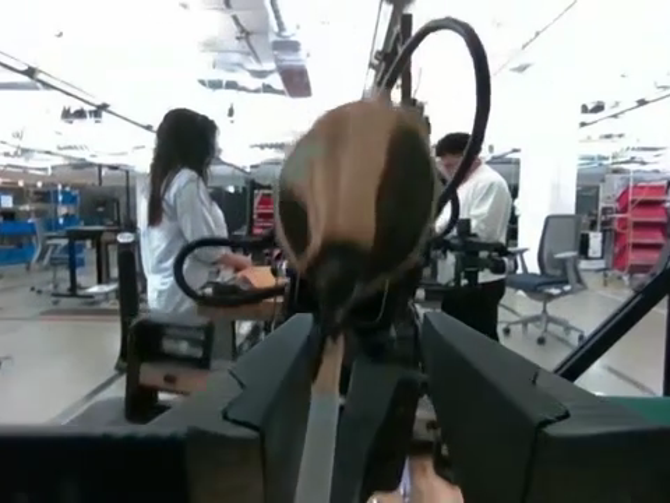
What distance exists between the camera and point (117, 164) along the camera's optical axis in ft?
17.219

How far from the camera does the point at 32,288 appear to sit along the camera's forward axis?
5548 millimetres

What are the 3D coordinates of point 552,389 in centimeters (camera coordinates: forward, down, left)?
(6.8, 2.1, -3.3)

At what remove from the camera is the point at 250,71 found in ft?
15.742

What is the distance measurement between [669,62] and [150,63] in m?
5.155

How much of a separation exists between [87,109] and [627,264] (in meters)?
6.124

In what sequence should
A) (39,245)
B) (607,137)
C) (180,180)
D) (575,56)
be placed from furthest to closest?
(39,245), (607,137), (575,56), (180,180)

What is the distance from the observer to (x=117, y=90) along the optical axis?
4940mm

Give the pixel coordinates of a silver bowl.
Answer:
(358, 210)

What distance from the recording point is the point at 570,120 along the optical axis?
457.9 centimetres

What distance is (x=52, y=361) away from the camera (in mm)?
3579

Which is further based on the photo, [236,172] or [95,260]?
[95,260]

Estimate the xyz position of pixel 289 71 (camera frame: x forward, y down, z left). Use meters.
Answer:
(4.474, -1.773, 0.448)

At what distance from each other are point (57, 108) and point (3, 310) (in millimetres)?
2375

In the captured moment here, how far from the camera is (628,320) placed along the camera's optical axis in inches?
21.92

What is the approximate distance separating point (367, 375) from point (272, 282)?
1548 mm

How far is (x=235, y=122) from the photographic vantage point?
4.968 m

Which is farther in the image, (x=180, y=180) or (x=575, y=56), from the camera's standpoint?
(x=575, y=56)
